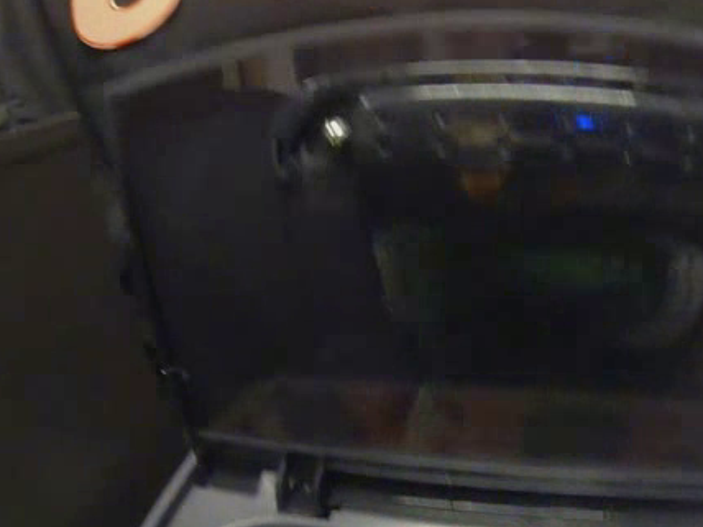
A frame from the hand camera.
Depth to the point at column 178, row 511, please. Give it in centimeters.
26.4 cm.
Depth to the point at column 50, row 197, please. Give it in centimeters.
24.4 cm.
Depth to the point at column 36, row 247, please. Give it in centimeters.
23.9 cm.
